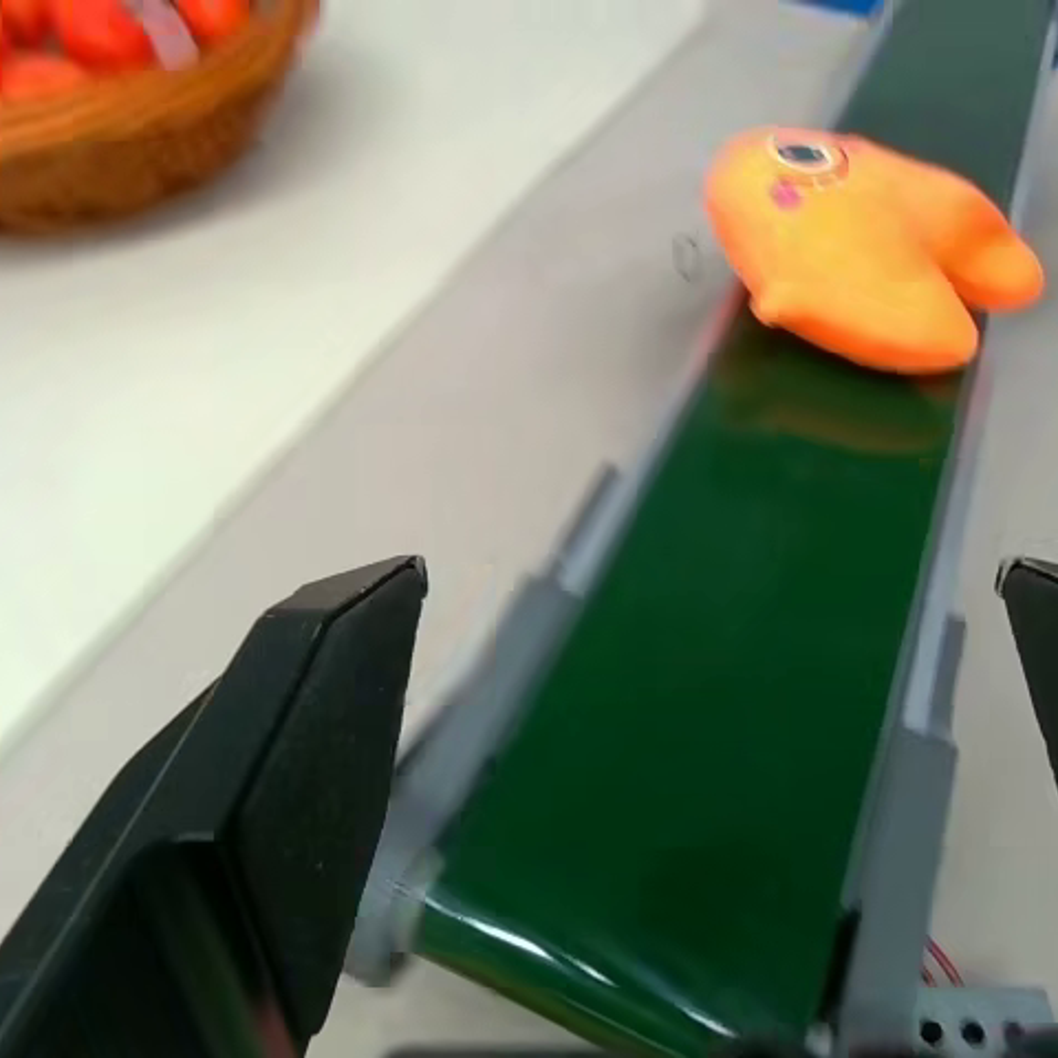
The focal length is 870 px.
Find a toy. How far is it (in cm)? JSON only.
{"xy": [871, 245], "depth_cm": 25.6}
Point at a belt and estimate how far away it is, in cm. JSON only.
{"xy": [750, 664], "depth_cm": 19.2}
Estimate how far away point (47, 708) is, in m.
0.250
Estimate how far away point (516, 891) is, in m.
0.159
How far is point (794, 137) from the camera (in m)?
0.276
